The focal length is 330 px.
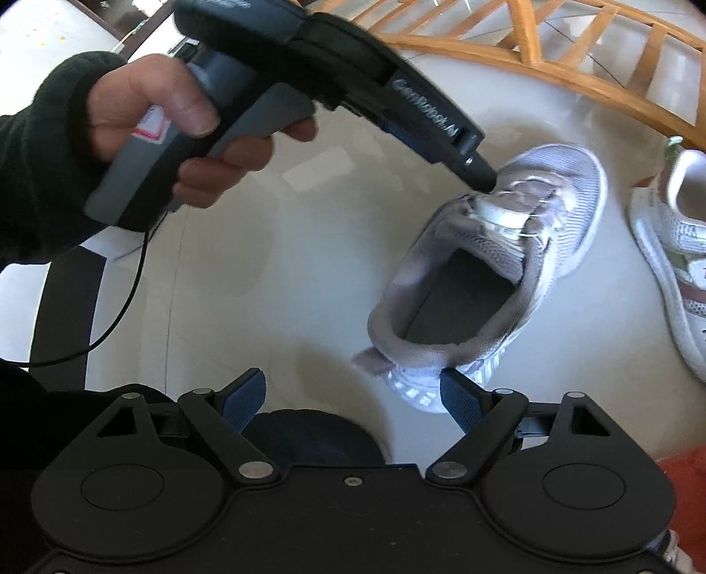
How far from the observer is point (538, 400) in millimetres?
170

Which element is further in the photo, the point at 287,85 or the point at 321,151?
the point at 321,151

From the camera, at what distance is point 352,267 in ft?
0.879

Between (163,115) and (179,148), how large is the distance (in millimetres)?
17

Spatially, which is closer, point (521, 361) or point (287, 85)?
point (287, 85)

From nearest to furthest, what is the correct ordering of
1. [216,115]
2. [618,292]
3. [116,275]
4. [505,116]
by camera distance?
[216,115] < [618,292] < [505,116] < [116,275]

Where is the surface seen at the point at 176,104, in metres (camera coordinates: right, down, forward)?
(-0.069, -0.073, 0.099)

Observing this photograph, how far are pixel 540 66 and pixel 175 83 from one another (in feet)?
0.851

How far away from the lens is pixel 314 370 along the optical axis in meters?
0.253

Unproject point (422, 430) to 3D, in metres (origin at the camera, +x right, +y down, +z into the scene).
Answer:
(0.045, 0.090, 0.199)

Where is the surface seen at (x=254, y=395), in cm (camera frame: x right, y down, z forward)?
(-3.6, 3.7, 11.1)

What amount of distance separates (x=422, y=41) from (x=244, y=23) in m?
0.276

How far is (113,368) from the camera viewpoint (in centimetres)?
46.1

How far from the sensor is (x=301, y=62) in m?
0.092

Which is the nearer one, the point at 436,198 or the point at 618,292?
the point at 618,292

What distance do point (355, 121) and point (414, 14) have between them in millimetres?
215

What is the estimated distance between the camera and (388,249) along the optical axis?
25.7 cm

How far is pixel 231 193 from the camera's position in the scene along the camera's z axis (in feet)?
1.333

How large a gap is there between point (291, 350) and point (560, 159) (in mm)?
248

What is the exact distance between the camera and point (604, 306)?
16.4 cm

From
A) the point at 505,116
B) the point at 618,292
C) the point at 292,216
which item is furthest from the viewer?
the point at 292,216

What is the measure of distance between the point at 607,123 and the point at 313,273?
29.8 cm

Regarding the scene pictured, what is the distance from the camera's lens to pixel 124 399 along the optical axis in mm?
71
